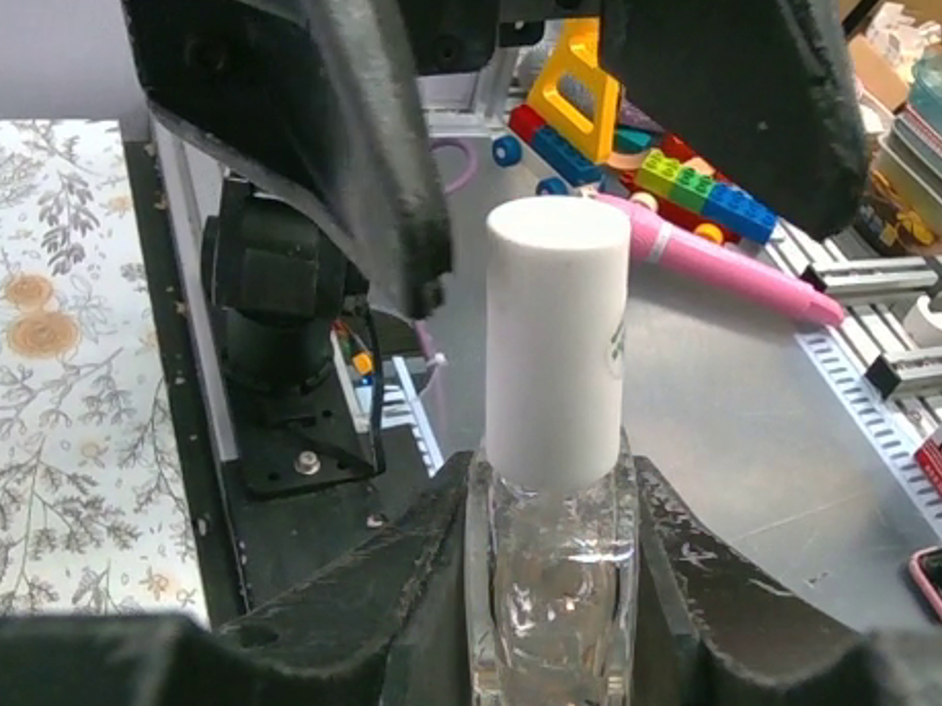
Query: Grasp planning: width of the white cap near (557,237)?
Result: 15mm
Query: Between the white cap near (557,237) and the bottle near (551,514), how far is it?
Result: 34mm
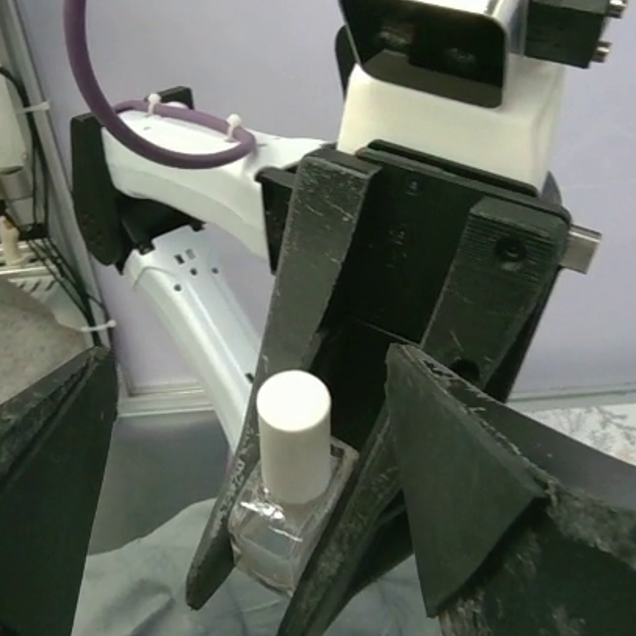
Query: Between the white cap near (289,400) and the bottle near (285,505), how far is it?
Result: 33mm
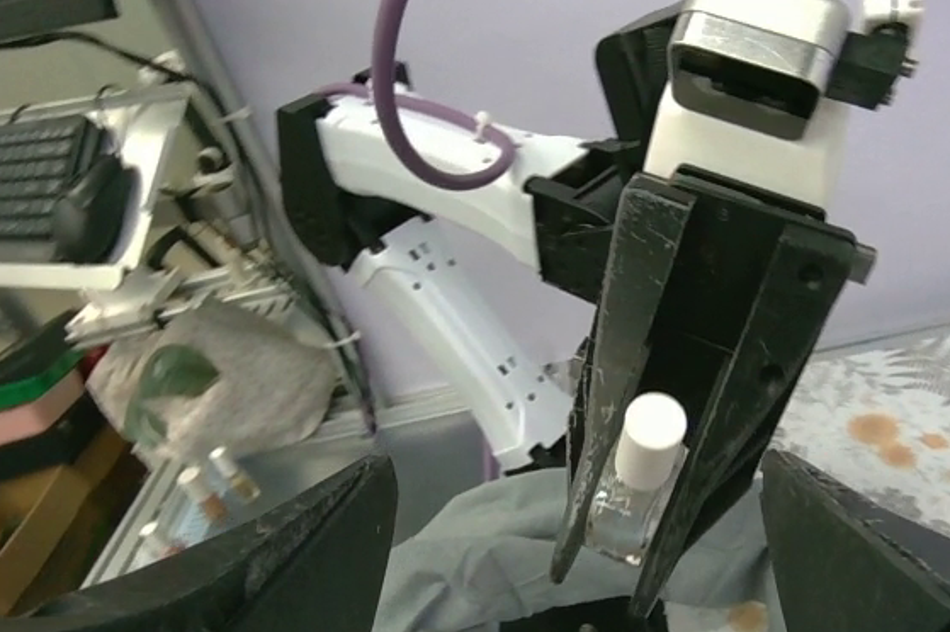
Query: Between the white cap near (655,420) and the bottle near (639,476), how far is it?
Result: 19mm
